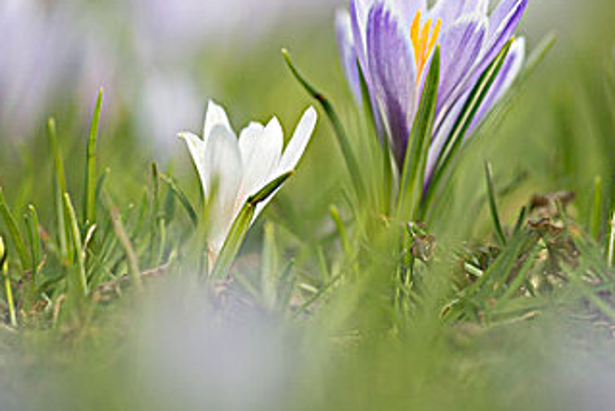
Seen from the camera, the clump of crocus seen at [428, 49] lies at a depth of 47.1 cm.
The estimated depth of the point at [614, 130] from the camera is 57.0 cm.
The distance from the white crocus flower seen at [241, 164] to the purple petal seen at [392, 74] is 4.3 cm.
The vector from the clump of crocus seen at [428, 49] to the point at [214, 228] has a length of 7.1 cm.
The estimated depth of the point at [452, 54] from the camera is 45.9 cm.
